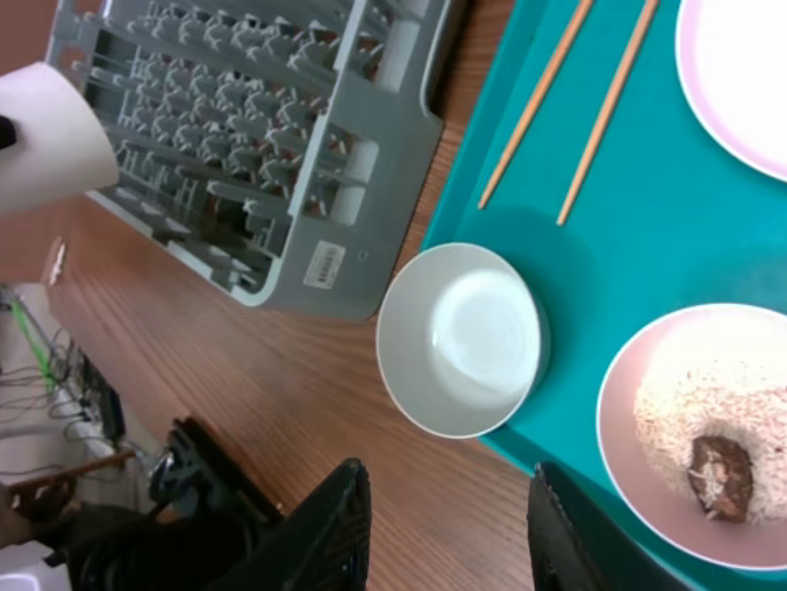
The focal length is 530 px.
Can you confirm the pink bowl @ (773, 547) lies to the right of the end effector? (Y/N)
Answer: Y
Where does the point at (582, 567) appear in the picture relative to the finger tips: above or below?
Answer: below
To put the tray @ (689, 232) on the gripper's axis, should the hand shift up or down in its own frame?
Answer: down
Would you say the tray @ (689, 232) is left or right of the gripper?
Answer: right
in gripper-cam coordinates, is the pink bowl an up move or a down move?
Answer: down
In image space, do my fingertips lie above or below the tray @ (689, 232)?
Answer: below
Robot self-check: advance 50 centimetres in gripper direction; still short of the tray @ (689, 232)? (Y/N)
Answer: N
